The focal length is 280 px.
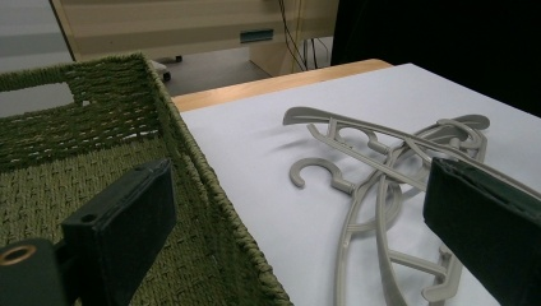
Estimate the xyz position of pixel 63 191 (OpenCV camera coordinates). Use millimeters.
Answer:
(-223, 42, 294)

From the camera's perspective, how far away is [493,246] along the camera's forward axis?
70mm

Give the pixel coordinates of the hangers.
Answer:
(383, 153)

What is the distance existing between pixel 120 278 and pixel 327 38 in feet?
7.180

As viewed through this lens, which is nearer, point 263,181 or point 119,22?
point 263,181

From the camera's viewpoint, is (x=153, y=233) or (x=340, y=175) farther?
(x=340, y=175)

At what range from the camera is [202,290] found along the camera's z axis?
22.5 centimetres

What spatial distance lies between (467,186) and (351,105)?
0.448 m

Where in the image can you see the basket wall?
(192, 166)

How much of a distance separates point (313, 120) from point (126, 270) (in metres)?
0.345

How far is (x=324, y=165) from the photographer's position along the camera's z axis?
361 mm

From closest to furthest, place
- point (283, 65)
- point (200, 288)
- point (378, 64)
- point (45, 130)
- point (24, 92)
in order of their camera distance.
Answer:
1. point (200, 288)
2. point (45, 130)
3. point (378, 64)
4. point (24, 92)
5. point (283, 65)

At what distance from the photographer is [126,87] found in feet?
1.093

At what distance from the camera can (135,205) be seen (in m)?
0.069

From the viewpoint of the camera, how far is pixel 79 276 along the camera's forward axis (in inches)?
2.31

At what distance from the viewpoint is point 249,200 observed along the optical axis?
1.023 ft

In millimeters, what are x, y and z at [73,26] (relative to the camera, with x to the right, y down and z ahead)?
(-820, -526, 1138)

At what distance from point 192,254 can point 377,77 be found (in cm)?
54.2

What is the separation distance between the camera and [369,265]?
25.8 cm
